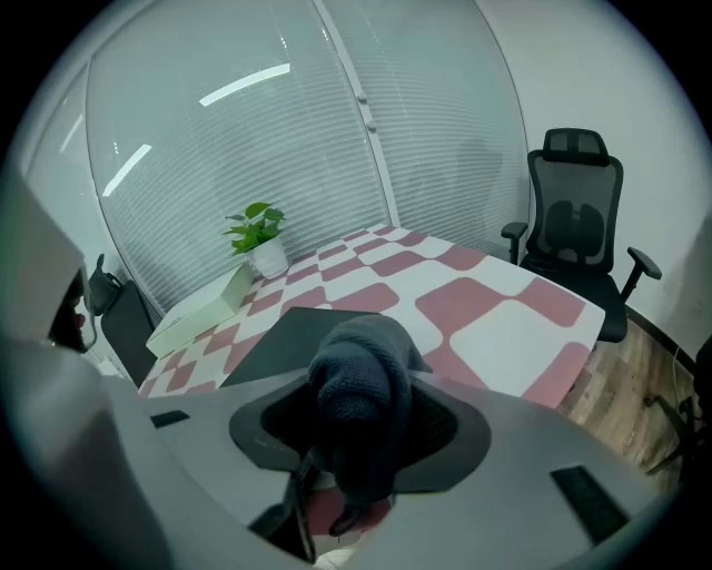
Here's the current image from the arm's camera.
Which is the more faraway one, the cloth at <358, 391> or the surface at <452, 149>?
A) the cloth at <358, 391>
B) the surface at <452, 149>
B
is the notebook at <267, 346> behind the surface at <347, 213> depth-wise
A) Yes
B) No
B
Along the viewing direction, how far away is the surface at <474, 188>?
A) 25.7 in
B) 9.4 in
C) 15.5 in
A
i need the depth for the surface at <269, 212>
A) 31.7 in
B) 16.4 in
B
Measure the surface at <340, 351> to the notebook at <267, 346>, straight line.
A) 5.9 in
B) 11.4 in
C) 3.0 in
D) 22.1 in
A
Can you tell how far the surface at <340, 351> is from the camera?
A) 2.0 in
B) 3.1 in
B
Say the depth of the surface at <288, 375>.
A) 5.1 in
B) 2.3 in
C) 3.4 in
C
